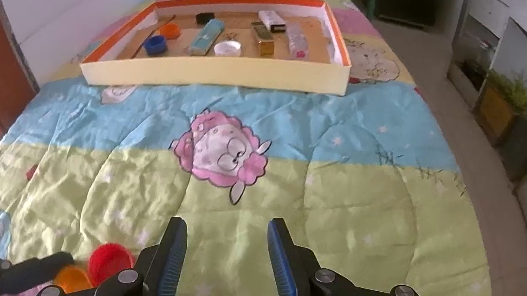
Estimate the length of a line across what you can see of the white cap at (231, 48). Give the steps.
True span ≈ 3.2 cm
Opposite edges: (214, 48), (241, 48)
Span in pixels = 241 − 214 = 27 px
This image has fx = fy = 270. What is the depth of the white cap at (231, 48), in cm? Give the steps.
Depth = focal length × true span ÷ span in pixels = 270 × 3.2 ÷ 27 = 32.0 cm
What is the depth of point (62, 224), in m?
0.172
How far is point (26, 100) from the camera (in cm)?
30.5
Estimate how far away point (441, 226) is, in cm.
14.3
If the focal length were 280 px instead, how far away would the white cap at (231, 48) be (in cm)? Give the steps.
Depth = focal length × true span ÷ span in pixels = 280 × 3.2 ÷ 27 = 33.2 cm
